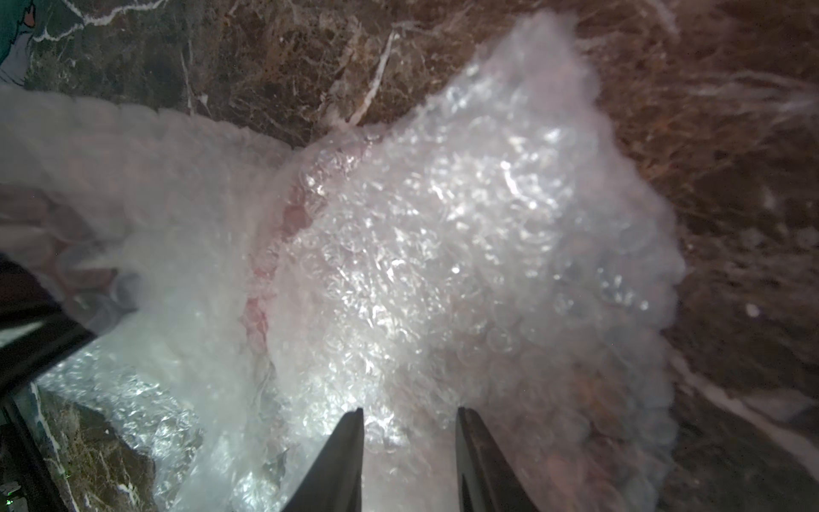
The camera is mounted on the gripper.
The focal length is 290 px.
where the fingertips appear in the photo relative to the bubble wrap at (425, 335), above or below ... below
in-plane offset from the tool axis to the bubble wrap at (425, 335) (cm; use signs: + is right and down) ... [+0.7, -1.0]
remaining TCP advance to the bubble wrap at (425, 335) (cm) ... 3.1
